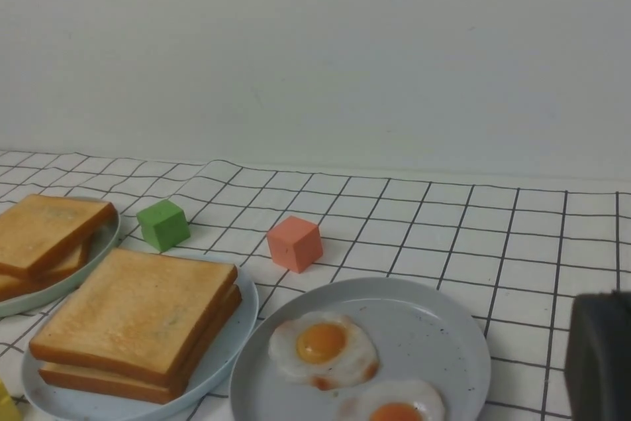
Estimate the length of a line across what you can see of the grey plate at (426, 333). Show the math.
True span ≈ 18.3 cm
Opposite edges: (243, 349), (487, 349)
Apparent span = 487 − 243 = 244 px
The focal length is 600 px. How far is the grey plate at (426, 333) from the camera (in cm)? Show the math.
Depth = focal length × true span / apparent span = 600 × 18.3 / 244 = 45.0 cm
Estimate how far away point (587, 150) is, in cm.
60.9
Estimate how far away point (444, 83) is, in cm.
61.5
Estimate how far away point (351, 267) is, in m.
0.555
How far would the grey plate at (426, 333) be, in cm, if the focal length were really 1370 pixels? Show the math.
Depth = focal length × true span / apparent span = 1370 × 18.3 / 244 = 102.8 cm
